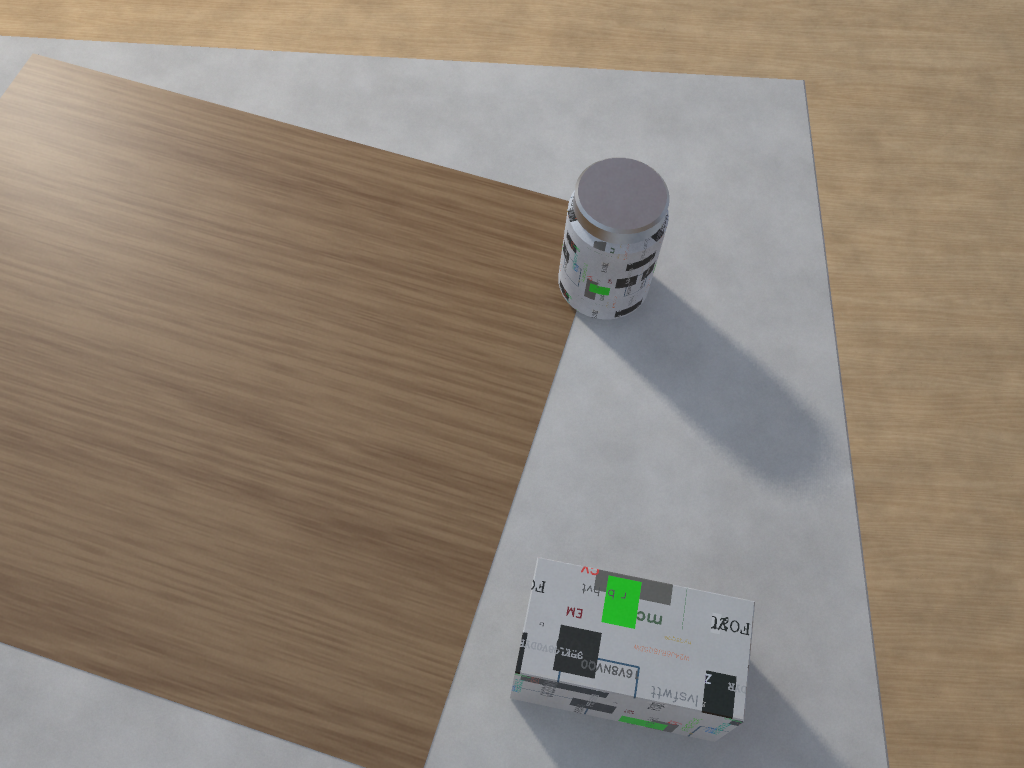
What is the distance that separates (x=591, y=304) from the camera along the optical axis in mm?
708

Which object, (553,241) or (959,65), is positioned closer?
(553,241)

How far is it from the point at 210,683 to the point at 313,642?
63 mm

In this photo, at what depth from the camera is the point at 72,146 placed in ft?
2.563

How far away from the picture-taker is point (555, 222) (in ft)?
2.513

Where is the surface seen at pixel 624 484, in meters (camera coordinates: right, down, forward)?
(0.074, 0.066, 0.673)

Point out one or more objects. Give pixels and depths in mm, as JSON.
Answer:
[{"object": "box", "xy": [635, 650], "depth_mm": 550}]

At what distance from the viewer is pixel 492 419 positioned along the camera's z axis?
690 millimetres

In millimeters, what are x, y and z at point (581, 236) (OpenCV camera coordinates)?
(44, -94, 655)

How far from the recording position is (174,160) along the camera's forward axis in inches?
30.66

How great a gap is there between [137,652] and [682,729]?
32.3cm

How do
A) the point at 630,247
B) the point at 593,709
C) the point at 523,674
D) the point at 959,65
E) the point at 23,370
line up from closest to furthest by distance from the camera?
the point at 523,674 < the point at 593,709 < the point at 630,247 < the point at 23,370 < the point at 959,65

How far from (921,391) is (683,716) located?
1.075m

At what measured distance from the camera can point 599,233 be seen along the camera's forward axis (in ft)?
2.105

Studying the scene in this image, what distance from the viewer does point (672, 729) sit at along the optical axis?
593mm

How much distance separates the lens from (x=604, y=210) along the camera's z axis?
64.1 centimetres

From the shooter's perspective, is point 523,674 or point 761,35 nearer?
point 523,674

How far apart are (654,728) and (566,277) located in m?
0.298
